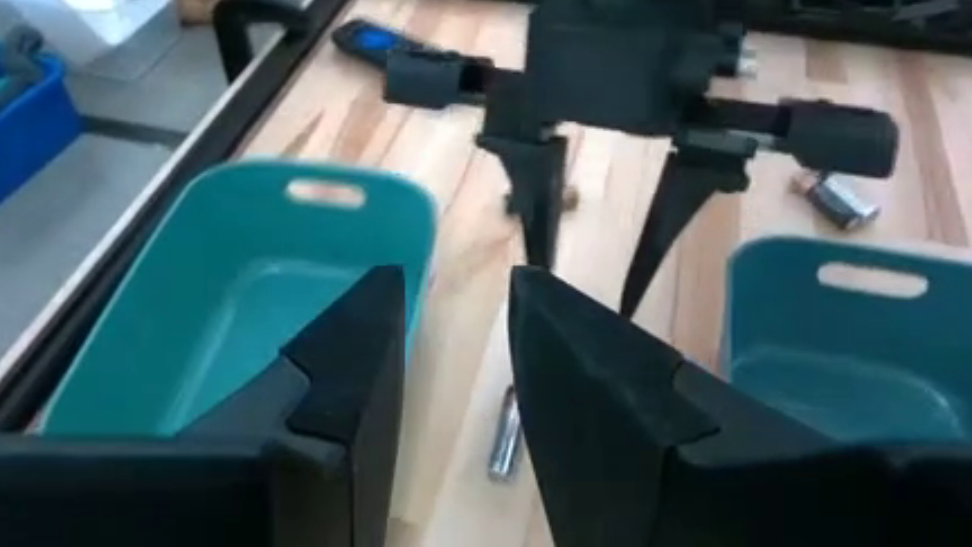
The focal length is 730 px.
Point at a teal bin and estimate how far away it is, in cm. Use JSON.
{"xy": [275, 232], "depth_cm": 45.4}
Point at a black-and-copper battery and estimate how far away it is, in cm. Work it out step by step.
Location: (849, 212)
Edges: (800, 173), (866, 223)
Apparent size = √((866 - 800)² + (223 - 173)²) = 83 px
True size ≈ 5.0 cm
Depth = focal length × true size / apparent size = 730 × 5.0 / 83 = 44.0 cm
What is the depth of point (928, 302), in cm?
35.2
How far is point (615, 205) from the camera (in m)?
0.491
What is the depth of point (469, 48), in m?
0.638
